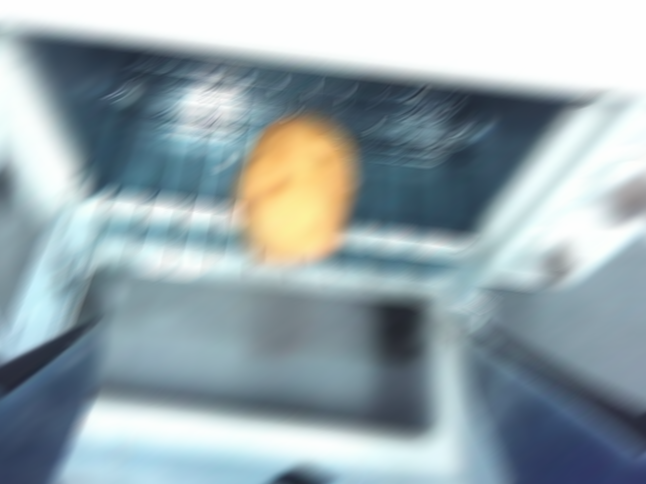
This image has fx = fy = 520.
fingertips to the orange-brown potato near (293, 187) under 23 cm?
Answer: Yes
